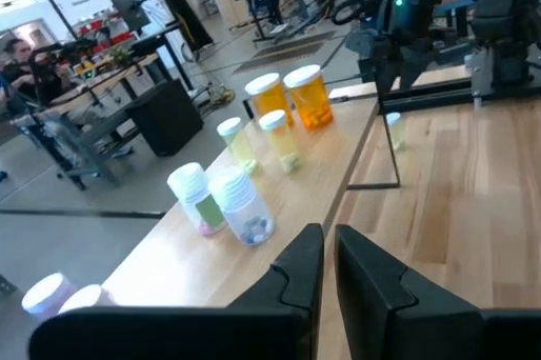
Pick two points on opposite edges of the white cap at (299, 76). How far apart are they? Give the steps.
Real span ≈ 4.3 cm
Opposite edges: (285, 84), (319, 67)
Apparent span = √((319 − 285)² + (84 − 67)²) = 38 px
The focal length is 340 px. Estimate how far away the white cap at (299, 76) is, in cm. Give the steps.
Distance = focal length × real span / apparent span = 340 × 4.3 / 38 = 38.5 cm
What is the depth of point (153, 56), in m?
3.354
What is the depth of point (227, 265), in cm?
27.3
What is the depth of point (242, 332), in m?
0.035
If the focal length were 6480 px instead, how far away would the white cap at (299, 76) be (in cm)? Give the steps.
Distance = focal length × real span / apparent span = 6480 × 4.3 / 38 = 733.3 cm
